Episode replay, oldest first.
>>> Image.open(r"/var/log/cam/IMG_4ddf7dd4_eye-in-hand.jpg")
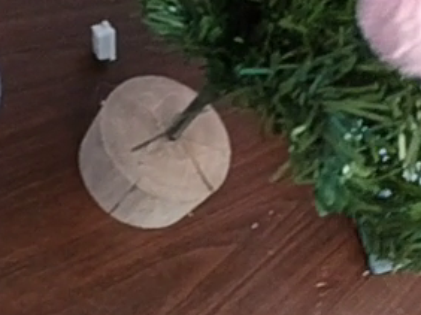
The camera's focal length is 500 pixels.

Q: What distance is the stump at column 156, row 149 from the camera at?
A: About 0.318 metres.
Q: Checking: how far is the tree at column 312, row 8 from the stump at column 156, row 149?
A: About 0.159 metres.
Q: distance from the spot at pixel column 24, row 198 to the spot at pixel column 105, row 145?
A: About 0.066 metres.
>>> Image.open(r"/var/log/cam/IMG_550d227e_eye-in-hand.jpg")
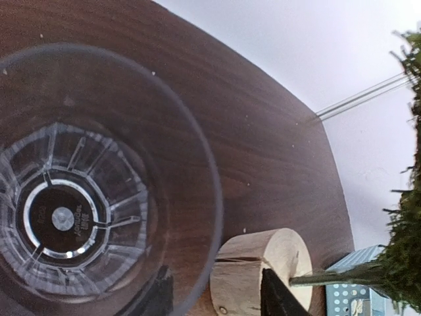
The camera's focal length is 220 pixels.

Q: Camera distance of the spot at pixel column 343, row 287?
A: About 0.280 metres.
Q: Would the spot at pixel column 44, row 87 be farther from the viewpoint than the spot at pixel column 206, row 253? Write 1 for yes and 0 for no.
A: 0
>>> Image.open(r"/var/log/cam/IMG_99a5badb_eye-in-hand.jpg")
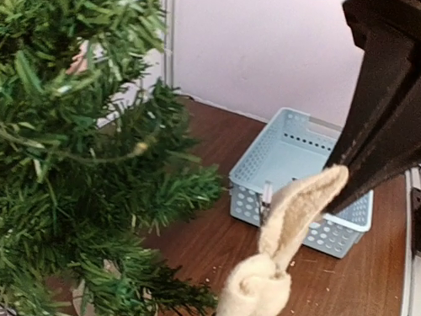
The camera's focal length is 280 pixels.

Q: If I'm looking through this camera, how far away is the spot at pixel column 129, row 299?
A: About 0.124 metres.
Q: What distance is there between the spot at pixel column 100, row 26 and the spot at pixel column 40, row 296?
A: About 0.121 metres.
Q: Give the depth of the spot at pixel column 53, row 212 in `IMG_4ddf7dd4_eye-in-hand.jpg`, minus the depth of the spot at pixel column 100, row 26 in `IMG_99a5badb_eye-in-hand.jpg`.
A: 0.218 metres.
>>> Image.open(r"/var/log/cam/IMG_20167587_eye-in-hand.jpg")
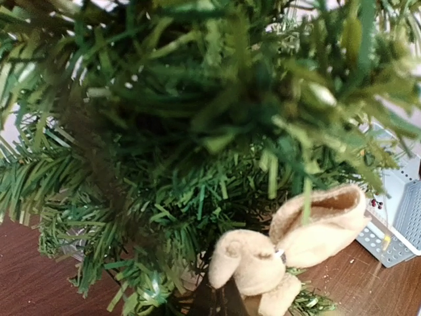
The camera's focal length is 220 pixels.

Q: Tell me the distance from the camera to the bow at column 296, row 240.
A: About 0.089 metres.
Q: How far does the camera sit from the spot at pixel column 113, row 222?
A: About 0.098 metres.
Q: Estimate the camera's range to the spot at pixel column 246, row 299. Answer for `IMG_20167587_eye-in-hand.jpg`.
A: About 0.084 metres.
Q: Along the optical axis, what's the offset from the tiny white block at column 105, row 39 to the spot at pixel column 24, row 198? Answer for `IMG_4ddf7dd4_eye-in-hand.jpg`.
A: About -0.066 metres.
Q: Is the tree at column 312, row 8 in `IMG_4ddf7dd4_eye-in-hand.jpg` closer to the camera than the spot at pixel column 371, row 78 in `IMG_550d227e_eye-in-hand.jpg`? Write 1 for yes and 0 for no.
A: 1
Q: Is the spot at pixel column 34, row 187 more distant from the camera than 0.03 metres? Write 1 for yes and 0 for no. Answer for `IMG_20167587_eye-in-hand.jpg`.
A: 1
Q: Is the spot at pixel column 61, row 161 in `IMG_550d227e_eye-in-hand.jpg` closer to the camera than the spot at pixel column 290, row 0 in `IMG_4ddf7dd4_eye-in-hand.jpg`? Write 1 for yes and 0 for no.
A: 1
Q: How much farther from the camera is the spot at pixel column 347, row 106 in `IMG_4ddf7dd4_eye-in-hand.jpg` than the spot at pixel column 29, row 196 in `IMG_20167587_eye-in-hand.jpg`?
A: 0.086 metres.
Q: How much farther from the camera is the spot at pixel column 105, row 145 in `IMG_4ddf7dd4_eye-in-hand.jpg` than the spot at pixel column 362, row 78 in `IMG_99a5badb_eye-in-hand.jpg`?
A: 0.206 metres.
